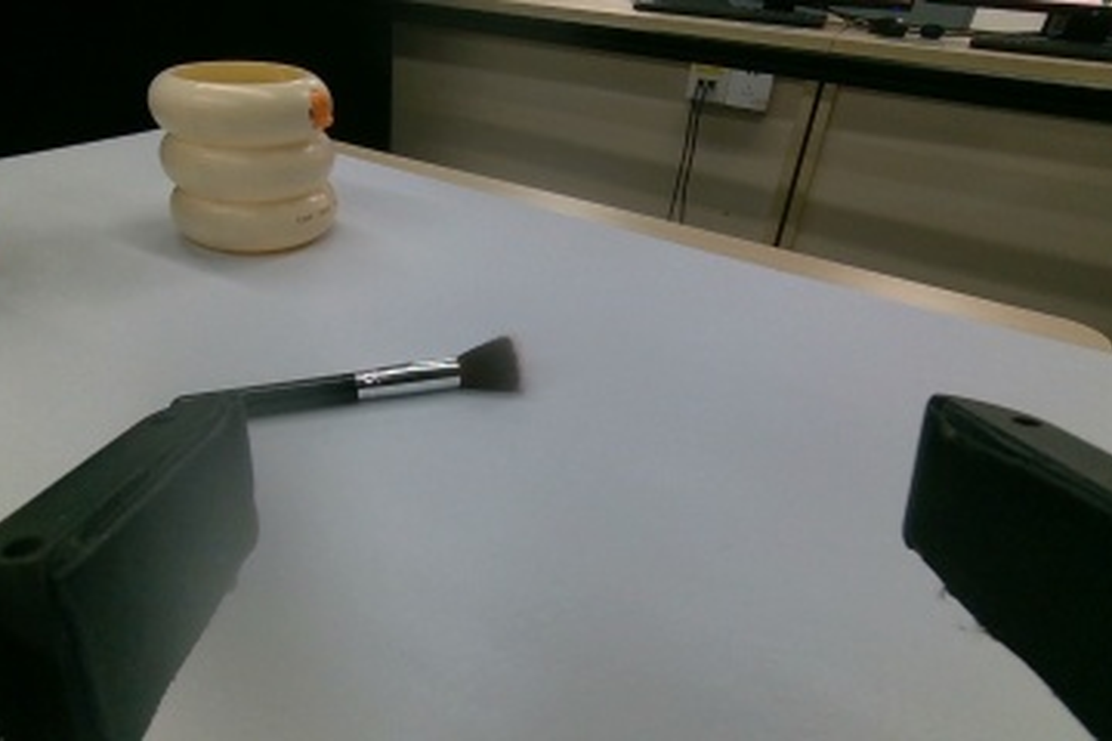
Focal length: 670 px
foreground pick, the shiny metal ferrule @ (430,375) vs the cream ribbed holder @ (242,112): shiny metal ferrule
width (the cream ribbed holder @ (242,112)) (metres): 0.10
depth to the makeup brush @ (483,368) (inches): 12
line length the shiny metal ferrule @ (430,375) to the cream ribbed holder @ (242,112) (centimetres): 19
